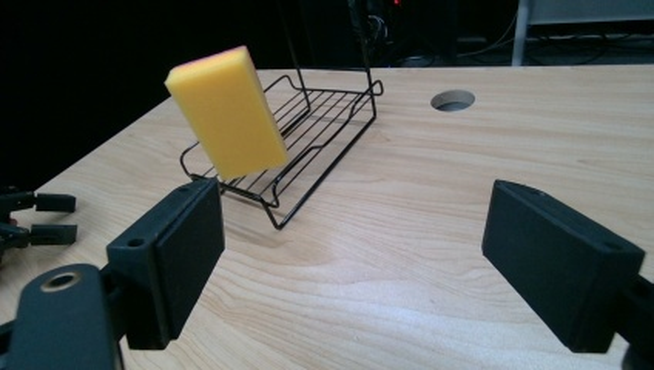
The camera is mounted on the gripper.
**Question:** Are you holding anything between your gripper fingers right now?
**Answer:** No, the gripper is empty.

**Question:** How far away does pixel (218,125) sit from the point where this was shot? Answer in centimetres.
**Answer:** I'd say 29.4cm.

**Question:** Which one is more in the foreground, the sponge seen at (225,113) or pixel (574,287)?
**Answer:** Closer: pixel (574,287)

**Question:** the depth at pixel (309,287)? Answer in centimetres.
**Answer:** Its depth is about 26.2cm.

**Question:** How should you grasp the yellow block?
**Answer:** Gently, by its opposite sides.

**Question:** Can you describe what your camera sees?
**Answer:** Your open black gripper is over a light wood-grain table, with a yellow sponge-like block on a black wire rack and a round hole in the tabletop.

